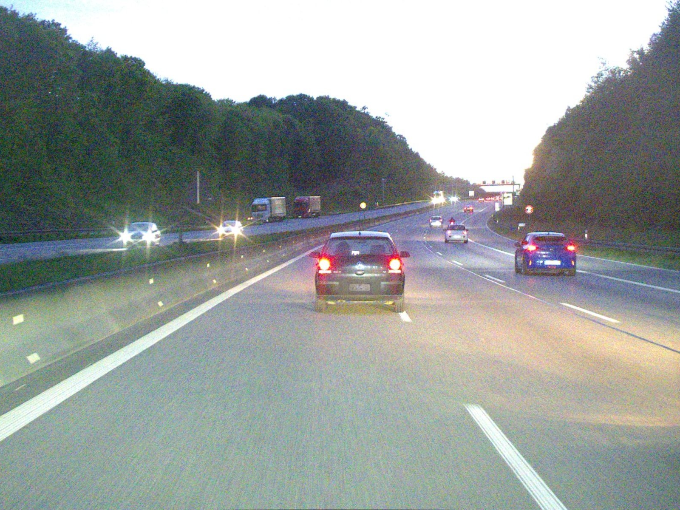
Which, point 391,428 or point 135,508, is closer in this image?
point 135,508

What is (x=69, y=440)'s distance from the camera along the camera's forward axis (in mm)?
10160

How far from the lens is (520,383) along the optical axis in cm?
1428

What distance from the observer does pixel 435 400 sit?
42.1 ft

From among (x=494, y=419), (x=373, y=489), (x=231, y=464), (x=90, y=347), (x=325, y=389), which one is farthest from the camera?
(x=90, y=347)

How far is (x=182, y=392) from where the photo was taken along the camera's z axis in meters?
13.2

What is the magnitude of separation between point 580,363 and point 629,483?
26.3 feet

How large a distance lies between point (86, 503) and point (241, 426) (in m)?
3.18

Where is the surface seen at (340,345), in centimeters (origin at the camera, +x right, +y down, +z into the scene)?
(0, 114, 1845)

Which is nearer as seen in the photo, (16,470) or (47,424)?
(16,470)

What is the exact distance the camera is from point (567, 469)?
9.28m

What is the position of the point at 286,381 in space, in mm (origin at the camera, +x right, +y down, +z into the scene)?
(-531, 1237, 14398)

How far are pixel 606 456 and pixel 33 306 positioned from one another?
736cm

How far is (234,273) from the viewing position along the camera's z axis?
3833cm

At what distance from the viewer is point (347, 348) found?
1808cm

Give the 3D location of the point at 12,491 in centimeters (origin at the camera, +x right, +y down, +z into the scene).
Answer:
(-185, 133, 822)

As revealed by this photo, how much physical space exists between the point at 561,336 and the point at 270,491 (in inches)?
492

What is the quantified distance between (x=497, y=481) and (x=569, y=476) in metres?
0.50

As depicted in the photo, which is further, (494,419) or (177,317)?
(177,317)

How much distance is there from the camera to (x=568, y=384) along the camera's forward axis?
1436 centimetres

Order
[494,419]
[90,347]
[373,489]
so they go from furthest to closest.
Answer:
[90,347], [494,419], [373,489]

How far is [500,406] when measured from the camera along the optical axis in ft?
40.8

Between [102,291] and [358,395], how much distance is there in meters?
7.07
